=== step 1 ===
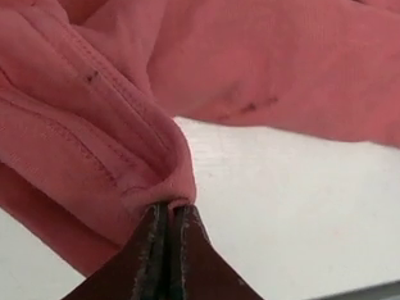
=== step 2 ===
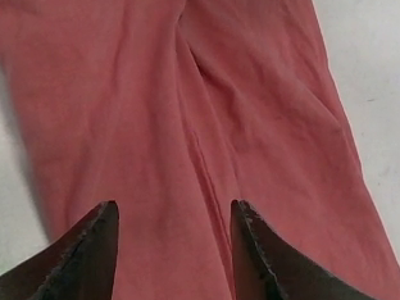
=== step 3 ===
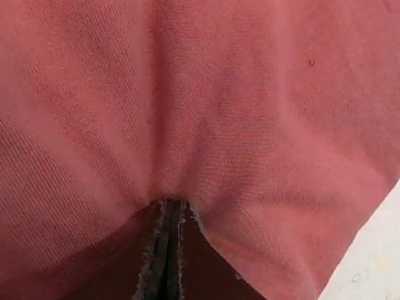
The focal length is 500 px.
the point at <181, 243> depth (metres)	0.108
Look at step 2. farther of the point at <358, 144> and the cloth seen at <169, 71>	point at <358, 144>
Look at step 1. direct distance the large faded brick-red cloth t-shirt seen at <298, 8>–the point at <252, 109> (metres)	0.060
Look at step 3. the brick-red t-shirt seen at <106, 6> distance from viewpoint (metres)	0.136
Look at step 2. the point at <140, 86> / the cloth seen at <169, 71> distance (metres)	0.017
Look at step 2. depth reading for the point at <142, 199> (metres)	0.242
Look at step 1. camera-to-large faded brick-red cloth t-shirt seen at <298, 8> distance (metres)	0.264
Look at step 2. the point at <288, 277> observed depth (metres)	0.090
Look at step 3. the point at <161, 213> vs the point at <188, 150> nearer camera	point at <161, 213>
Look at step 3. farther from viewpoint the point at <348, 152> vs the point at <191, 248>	point at <348, 152>
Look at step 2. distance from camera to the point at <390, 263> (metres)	0.368
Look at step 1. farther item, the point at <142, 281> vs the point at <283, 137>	point at <283, 137>
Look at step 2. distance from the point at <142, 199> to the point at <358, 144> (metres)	0.200
